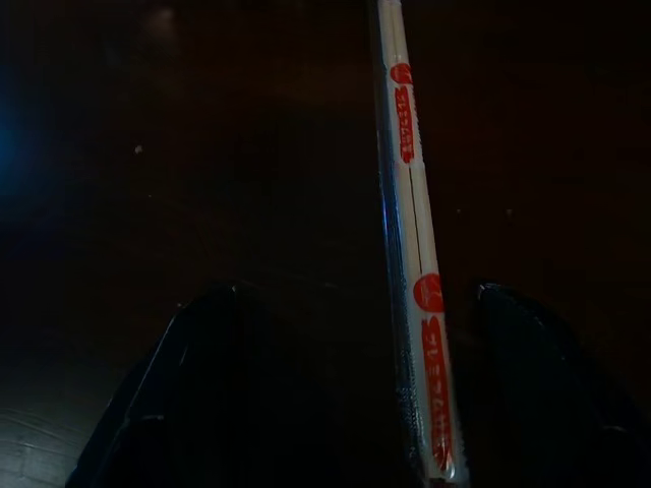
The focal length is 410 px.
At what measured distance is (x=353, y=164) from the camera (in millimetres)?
126

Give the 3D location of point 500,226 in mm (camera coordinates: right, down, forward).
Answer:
(48, -4, 112)

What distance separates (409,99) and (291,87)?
4.1cm

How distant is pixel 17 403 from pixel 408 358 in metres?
0.091

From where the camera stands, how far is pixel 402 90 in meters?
0.127

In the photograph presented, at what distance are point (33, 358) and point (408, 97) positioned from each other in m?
0.123

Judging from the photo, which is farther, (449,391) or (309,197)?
(309,197)

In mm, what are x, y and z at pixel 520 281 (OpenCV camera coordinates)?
(49, 10, 104)

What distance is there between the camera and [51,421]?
9.6cm

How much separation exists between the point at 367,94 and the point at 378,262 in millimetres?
61

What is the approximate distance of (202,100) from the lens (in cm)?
14.0

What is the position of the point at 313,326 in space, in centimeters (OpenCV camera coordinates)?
(-0.3, 2.2, 10.6)

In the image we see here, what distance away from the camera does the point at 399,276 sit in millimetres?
106

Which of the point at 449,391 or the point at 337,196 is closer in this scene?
the point at 449,391

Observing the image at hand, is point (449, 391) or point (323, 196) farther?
point (323, 196)

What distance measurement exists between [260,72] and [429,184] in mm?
73

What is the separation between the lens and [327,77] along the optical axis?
5.61 inches

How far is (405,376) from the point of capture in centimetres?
9.5

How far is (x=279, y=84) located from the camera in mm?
142

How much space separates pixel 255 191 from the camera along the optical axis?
122 mm
